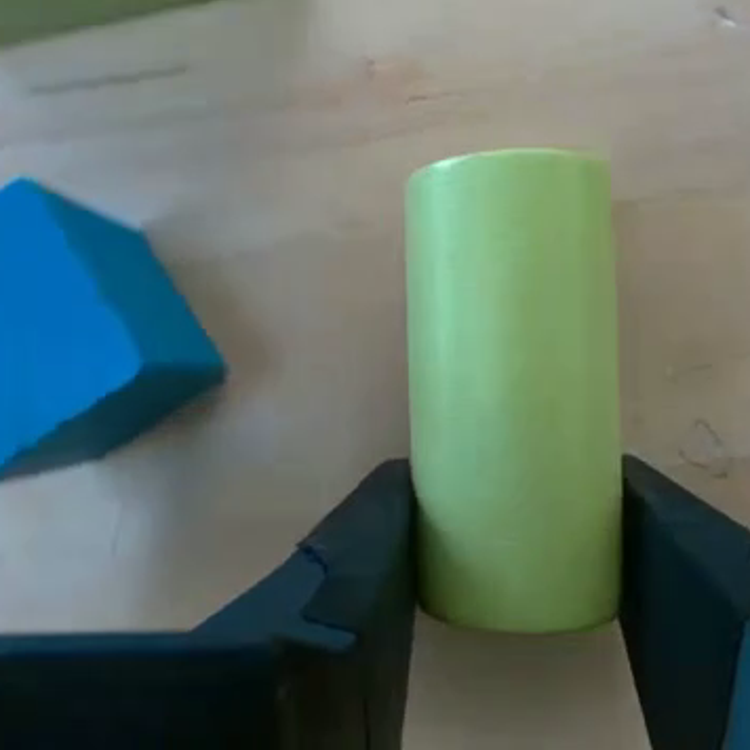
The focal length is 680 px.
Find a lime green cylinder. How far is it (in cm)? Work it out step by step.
Position in the image: (515, 390)
Edges: (507, 150), (521, 630)
Apparent size = sqrt((521 - 507)^2 + (630 - 150)^2) = 480 px
Real size ≈ 5.9 cm
Distance = focal length * real size / apparent size = 680 * 5.9 / 480 = 8.4 cm
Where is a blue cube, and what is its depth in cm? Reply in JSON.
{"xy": [36, 342], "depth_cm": 8.2}
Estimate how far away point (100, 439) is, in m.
0.098
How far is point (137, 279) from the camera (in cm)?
9.7
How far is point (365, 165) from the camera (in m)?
0.108
